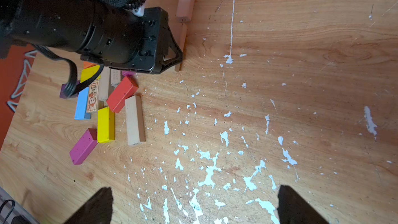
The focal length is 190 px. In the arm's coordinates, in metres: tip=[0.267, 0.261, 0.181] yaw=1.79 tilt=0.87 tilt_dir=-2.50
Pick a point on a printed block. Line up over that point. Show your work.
Printed block: at (92, 97)
Where the gripper would land: (254, 172)
Error right in the image ~ -0.300 m
Error up in the image ~ 0.118 m
Image right, in the arm's axes = (cos(yaw), sin(yaw)) = (cos(1.79), sin(1.79)) = (-0.217, 0.976)
Image up, in the arm's axes = (-sin(yaw), cos(yaw)) = (-0.976, -0.217)
Move = error right * image right + error up * image up = -0.300 * (-0.217, 0.976) + 0.118 * (-0.976, -0.217) = (-0.050, -0.318) m
Target = tip + move = (0.267, 0.261) + (-0.050, -0.318) = (0.217, -0.057) m
Length of the move = sqrt((-0.050)**2 + (-0.318)**2) = 0.322 m
Lined up before moving (within 0.02 m)? 0.322 >= 0.02, so no
